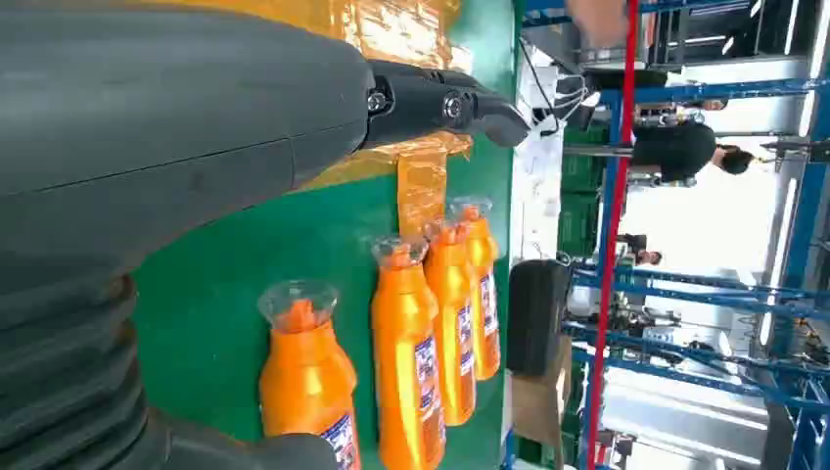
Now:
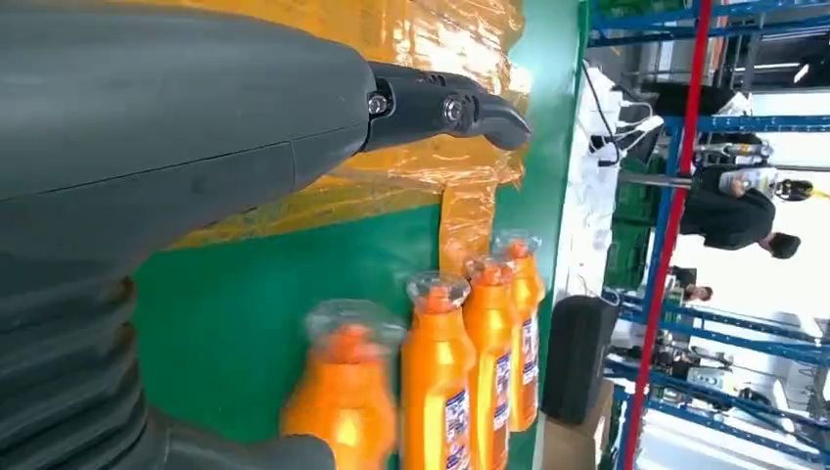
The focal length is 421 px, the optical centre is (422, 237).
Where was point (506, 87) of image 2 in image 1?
[448, 64]
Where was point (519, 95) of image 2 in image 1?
[461, 71]
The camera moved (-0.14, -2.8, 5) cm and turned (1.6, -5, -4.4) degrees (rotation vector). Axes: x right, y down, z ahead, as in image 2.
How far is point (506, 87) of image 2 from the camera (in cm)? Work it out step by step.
Same point in image 1: (448, 64)
Lens distortion: small
Corrected for the turn = (448, 64) rotated by (-1.6, 5, 4.4) degrees = (497, 80)
Disparity in x = 497 - 506 = -9 px, too small to triangulate
Depth ≈ 57.2 cm
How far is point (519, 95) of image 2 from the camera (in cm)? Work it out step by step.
Same point in image 1: (461, 71)
Lens distortion: small
Corrected for the turn = (461, 71) rotated by (-1.6, 5, 4.4) degrees = (510, 87)
Disparity in x = 510 - 519 = -9 px, too small to triangulate
Depth ≈ 61.2 cm
